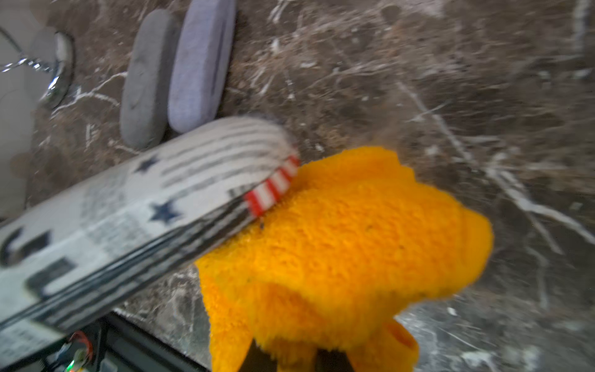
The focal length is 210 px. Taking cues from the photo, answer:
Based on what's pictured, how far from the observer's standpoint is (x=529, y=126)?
0.143 m

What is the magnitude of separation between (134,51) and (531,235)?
1.396ft

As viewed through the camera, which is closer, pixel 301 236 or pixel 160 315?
pixel 301 236

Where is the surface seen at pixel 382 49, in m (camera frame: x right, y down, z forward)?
(0.076, -0.111, 0.183)

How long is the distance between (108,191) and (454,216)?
0.104 m

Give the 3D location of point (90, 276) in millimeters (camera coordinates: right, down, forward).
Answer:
(-61, 25, 62)

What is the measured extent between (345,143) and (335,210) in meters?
0.136

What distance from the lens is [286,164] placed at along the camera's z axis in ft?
0.232

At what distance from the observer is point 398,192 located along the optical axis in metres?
0.068

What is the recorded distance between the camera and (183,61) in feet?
0.740

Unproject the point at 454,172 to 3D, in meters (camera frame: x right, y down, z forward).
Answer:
(0.120, -0.008, 0.158)

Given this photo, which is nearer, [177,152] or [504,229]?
[177,152]

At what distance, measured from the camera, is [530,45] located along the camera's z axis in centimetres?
14.5

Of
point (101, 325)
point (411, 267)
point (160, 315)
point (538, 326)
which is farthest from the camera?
point (101, 325)

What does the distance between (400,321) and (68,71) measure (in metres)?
0.636

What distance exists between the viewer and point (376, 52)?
0.185 metres

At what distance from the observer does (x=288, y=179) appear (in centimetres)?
7.2

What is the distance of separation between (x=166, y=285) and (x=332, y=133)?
0.272 m

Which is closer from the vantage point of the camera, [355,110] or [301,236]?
[301,236]

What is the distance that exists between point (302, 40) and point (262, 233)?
8.29 inches

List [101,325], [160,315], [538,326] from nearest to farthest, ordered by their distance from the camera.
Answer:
[538,326] < [160,315] < [101,325]

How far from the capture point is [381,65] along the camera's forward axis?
0.598ft

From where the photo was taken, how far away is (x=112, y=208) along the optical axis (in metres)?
0.059
